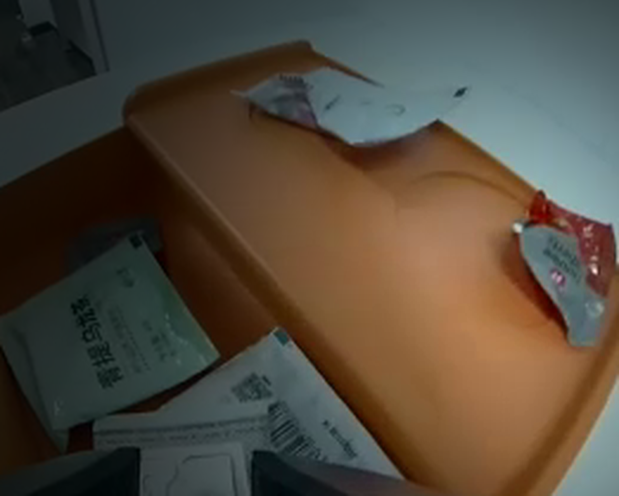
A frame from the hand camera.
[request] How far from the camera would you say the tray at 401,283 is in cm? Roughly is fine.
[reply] Roughly 13 centimeters.
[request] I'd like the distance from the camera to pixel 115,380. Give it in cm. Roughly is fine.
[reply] Roughly 14 centimeters.
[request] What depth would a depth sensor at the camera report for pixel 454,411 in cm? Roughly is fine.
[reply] Roughly 11 centimeters.
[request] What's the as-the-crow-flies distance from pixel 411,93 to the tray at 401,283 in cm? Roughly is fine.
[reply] Roughly 12 centimeters.
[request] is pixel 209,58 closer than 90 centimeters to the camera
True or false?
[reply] True.
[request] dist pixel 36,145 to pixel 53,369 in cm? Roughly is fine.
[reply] Roughly 23 centimeters.
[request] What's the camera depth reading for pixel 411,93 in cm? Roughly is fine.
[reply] Roughly 20 centimeters.
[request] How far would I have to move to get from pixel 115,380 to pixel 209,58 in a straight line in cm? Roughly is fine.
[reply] Roughly 38 centimeters.
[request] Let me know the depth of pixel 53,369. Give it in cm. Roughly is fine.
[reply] Roughly 14 centimeters.
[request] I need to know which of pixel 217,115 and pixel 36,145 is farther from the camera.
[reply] Pixel 36,145.
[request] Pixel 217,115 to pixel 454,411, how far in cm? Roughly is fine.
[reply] Roughly 17 centimeters.
